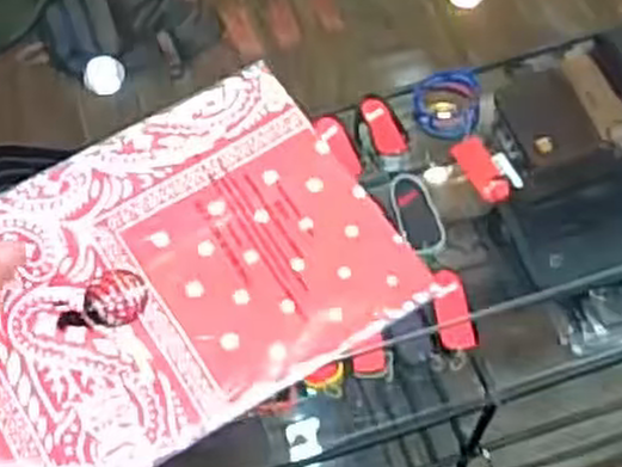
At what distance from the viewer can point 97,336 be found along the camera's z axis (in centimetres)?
49.8

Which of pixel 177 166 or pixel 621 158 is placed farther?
pixel 621 158

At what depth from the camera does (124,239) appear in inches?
20.79

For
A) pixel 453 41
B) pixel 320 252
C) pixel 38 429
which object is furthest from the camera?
pixel 453 41

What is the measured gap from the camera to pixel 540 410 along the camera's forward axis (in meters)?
1.11

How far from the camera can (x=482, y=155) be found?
34.73 inches

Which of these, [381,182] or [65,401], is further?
[381,182]

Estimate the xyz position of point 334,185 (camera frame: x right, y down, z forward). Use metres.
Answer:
(0.014, -0.029, 0.548)

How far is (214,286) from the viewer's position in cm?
51.3

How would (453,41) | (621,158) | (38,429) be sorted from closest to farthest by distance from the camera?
(38,429)
(621,158)
(453,41)

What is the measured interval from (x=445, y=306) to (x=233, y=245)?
0.33 metres

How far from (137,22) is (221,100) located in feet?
5.05

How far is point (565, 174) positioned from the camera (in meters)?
0.87

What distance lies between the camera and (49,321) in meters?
0.50

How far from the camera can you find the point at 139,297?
50.9cm

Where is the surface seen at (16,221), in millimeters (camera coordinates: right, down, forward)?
(-179, -7, 532)

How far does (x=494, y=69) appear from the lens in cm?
94.1

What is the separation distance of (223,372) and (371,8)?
70.76 inches

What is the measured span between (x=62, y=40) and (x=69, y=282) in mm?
1654

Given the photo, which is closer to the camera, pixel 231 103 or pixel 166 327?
pixel 166 327

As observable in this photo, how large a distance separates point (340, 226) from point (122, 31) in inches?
65.12

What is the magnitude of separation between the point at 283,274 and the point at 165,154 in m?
0.11

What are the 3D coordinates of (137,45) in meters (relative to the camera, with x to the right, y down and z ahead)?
(-0.394, -0.426, 2.005)
